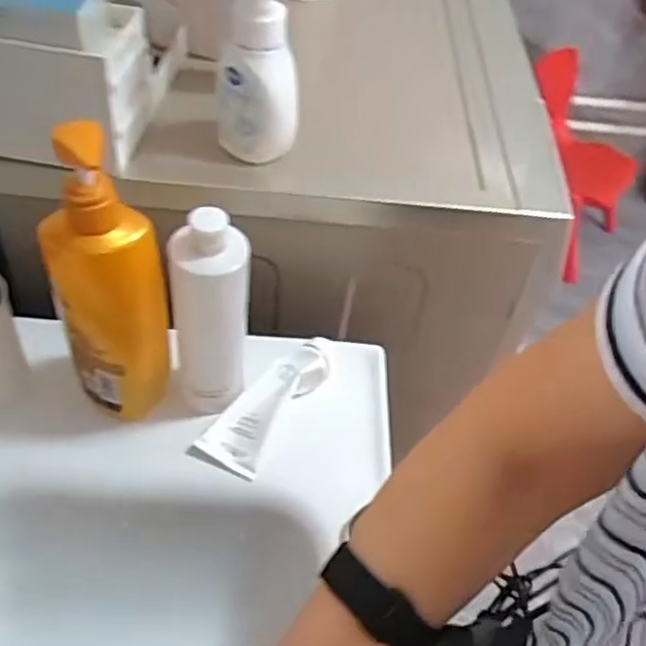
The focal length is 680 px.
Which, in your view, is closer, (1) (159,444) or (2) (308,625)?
(2) (308,625)

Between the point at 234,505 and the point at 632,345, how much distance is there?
391 mm

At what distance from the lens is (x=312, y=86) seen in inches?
41.18

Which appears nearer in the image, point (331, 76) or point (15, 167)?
point (15, 167)

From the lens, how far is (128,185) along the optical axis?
0.656 meters

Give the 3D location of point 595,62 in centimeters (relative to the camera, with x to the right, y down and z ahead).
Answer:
(75.9, -71.2, 209.0)

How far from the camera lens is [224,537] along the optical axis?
1.916 feet

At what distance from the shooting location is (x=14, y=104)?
1.972 feet

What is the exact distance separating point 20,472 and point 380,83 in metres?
0.797

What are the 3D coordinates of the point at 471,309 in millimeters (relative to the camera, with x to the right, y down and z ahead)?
(164, -10, 781)

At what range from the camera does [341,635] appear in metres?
0.332

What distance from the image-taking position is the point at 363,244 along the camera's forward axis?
0.720 m

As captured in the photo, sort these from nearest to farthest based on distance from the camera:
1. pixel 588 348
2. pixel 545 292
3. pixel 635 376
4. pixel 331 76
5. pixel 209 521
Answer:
pixel 635 376 < pixel 588 348 < pixel 209 521 < pixel 545 292 < pixel 331 76

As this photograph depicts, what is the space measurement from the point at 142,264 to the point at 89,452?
19.1 cm

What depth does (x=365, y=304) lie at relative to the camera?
773mm

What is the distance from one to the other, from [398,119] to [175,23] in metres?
0.433

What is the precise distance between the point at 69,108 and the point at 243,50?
15.8 cm

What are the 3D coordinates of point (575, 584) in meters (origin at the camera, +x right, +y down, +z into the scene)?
(0.128, 0.134, 0.336)

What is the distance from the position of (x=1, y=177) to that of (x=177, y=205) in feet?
0.545

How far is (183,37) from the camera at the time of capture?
0.798m

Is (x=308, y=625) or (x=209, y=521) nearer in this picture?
(x=308, y=625)

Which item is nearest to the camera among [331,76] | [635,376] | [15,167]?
[635,376]

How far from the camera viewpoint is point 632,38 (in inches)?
80.89
